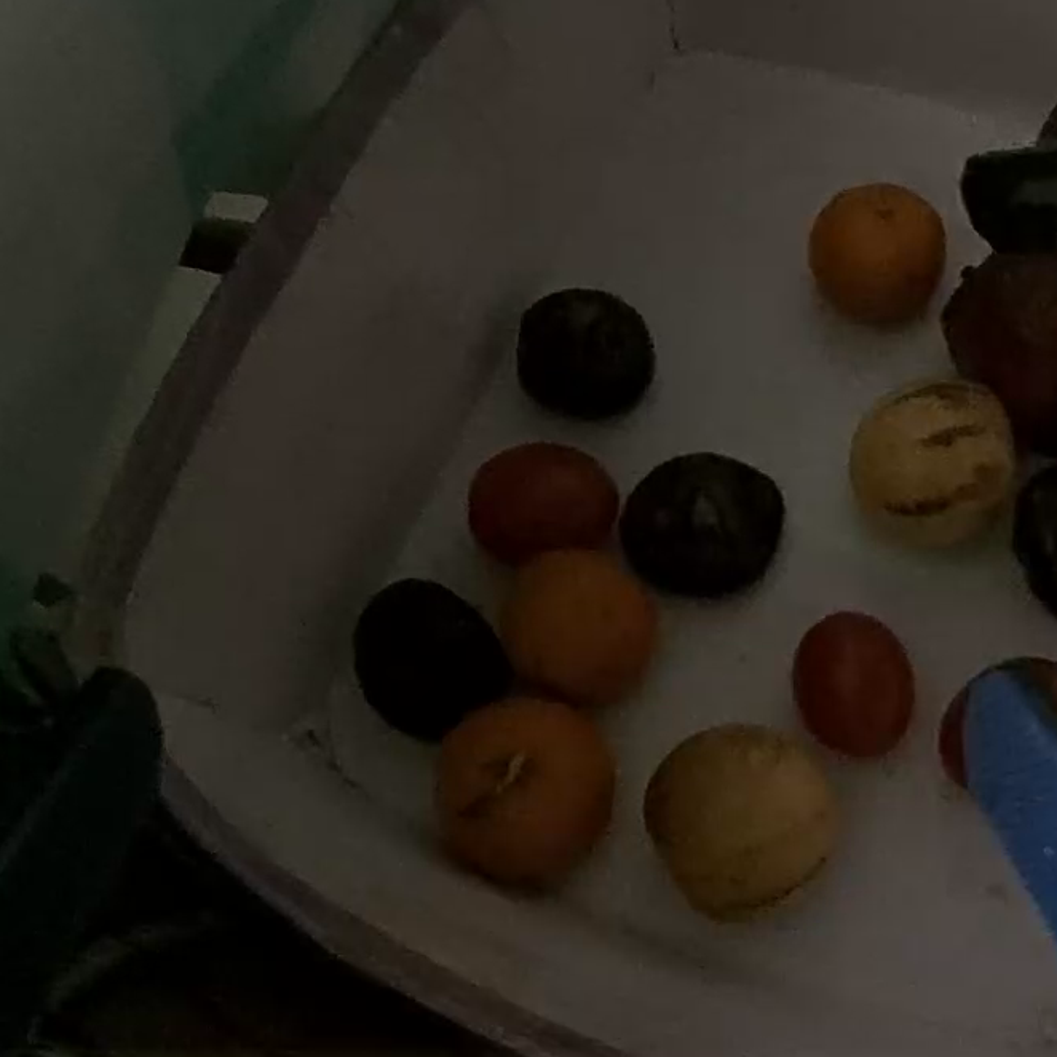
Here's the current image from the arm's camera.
- Packing a shelf left to right in the order shown in the photo, does the orange fruit @ (574, 623) go in after or before the tomato @ (850, 666)?
A. after
B. before
- B
- Which way should a wrist camera swing, right or left, to re-center its view from the tomato @ (850, 666) to the large brown round fruit @ (521, 767)?
A. left
B. right
- A
